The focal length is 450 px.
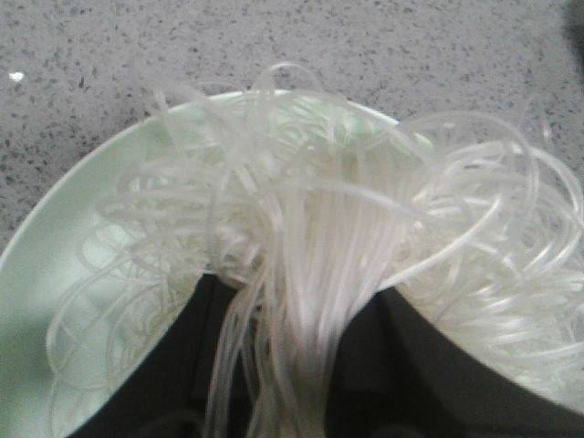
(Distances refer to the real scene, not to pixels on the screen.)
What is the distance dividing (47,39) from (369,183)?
12.6cm

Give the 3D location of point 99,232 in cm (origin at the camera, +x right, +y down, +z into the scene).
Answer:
(-6.2, 1.1, 14.5)

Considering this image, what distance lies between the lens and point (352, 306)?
3.98 inches

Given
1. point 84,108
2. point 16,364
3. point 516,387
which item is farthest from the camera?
point 84,108

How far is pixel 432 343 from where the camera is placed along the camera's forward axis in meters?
0.083

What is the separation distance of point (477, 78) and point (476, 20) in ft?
0.098

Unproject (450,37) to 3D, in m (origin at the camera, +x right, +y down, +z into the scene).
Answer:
(0.072, -0.074, 0.206)

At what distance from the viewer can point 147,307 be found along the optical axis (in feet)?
0.477

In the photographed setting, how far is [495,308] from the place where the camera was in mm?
145

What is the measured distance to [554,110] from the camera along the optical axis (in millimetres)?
212

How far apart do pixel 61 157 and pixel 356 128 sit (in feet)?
0.334

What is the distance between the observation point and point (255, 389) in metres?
0.091

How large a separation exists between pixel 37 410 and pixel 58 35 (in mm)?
125

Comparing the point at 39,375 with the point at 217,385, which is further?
the point at 39,375

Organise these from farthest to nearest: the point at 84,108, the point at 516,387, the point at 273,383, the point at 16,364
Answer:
1. the point at 84,108
2. the point at 16,364
3. the point at 273,383
4. the point at 516,387

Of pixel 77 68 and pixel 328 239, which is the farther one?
pixel 77 68

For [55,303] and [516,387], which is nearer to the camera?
[516,387]

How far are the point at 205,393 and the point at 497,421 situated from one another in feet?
0.148

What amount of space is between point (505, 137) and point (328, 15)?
0.094 metres

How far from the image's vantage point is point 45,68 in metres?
0.158

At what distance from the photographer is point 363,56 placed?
0.628 feet

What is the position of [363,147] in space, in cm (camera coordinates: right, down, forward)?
(2.4, -1.7, 15.0)

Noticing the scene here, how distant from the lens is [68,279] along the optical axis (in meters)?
0.142
